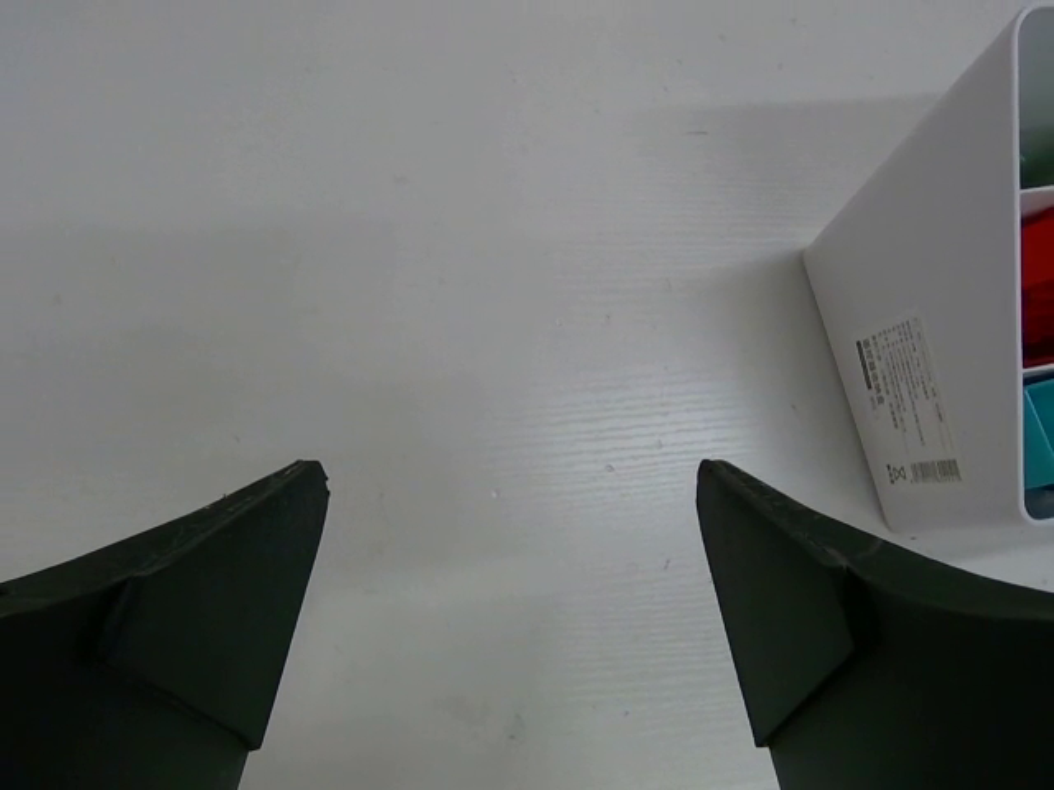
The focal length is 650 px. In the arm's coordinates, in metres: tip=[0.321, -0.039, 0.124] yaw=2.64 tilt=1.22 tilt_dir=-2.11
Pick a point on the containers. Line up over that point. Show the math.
Containers: at (947, 328)
Spot straight below the gripper: (492, 537)
Error right in the picture ~ 0.156 m
Error up in the picture ~ 0.064 m
Picture right, in the arm's axes = (cos(yaw), sin(yaw)) = (cos(2.64), sin(2.64)) = (-0.877, 0.481)
Picture up, in the arm's axes = (-sin(yaw), cos(yaw)) = (-0.481, -0.877)
Move = error right * picture right + error up * picture up = 0.156 * (-0.877, 0.481) + 0.064 * (-0.481, -0.877) = (-0.168, 0.019) m
New position = tip + move = (0.321, -0.039) + (-0.168, 0.019) = (0.153, -0.020) m
Distance to move = sqrt((-0.168)**2 + 0.019**2) = 0.169 m
Lined up already (within 0.02 m)? 0.169 >= 0.02, so no
